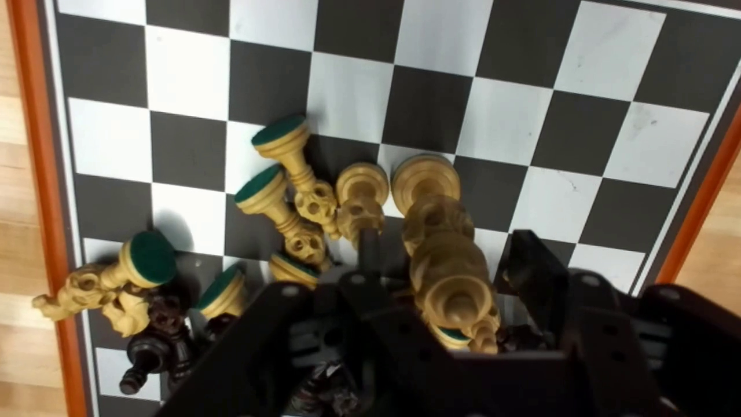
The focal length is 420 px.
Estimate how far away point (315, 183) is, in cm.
21.7
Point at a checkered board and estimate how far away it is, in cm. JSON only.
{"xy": [569, 94], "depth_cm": 21.0}
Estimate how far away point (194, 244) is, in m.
0.25
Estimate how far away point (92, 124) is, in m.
0.22
